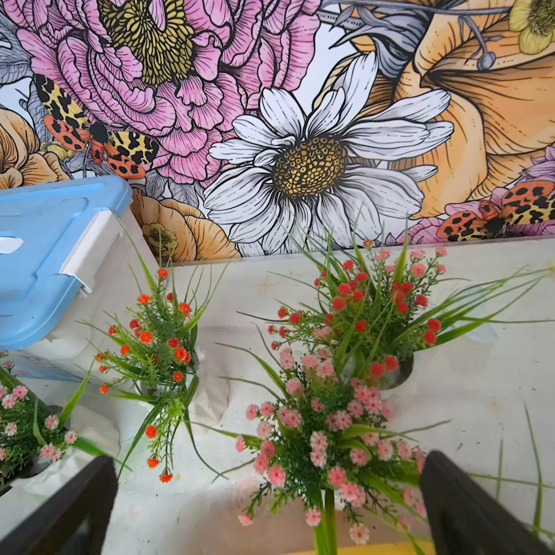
How far would my fingertips travel in a straight line to get to the large pink plant at (166,66)? Answer in a sentence.
I estimate 39.2 centimeters.
